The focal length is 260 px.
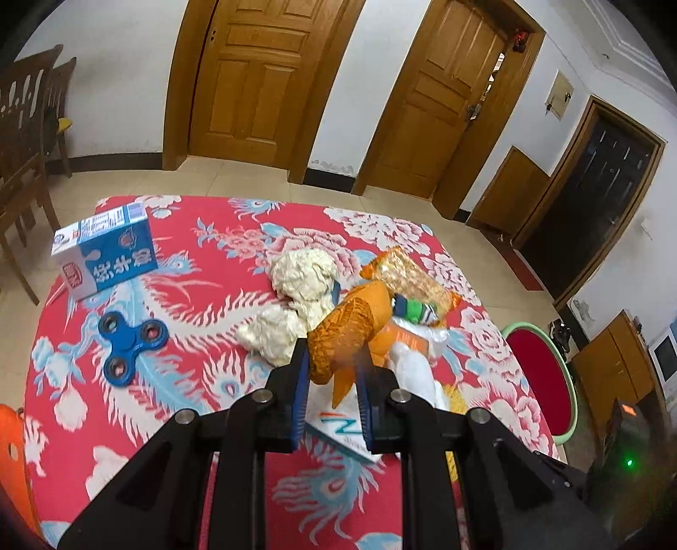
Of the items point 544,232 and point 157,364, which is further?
point 544,232

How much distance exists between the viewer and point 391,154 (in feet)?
6.08

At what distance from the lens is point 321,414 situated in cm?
16.6

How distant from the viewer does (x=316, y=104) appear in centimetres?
129.0

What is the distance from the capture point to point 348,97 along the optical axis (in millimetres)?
1276

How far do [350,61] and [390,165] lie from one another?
3.156 feet

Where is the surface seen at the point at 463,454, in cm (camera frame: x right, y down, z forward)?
(3.8, 5.1, 5.7)

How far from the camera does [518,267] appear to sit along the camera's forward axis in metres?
2.02

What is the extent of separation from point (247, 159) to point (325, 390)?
6.130ft

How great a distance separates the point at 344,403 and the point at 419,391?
0.06 m

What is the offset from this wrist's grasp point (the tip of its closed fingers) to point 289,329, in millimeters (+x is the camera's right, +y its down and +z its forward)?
(-33, 1, 52)

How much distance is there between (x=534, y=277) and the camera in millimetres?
2018

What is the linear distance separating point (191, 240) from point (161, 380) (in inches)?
6.73

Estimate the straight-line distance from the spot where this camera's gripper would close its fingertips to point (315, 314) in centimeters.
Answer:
7.0

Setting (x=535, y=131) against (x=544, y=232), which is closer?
(x=535, y=131)

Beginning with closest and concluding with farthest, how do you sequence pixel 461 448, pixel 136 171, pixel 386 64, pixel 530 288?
pixel 461 448
pixel 386 64
pixel 136 171
pixel 530 288

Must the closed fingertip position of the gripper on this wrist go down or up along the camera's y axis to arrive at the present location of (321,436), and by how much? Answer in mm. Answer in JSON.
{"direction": "down", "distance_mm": 83}

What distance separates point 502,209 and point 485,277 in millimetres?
979

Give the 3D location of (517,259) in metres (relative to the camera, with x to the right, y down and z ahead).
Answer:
(1.814, -0.204, 2.133)

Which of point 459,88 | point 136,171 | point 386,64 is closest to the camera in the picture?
point 386,64

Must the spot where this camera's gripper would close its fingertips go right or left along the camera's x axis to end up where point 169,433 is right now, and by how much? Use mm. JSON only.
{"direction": "left", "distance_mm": 48}

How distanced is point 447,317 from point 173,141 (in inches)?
70.98

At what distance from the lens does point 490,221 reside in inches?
85.29

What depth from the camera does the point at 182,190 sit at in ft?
4.12

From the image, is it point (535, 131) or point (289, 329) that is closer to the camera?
point (289, 329)

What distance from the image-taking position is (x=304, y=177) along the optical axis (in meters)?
1.64

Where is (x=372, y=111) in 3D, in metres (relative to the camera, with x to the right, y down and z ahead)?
(0.229, -1.050, 1.362)
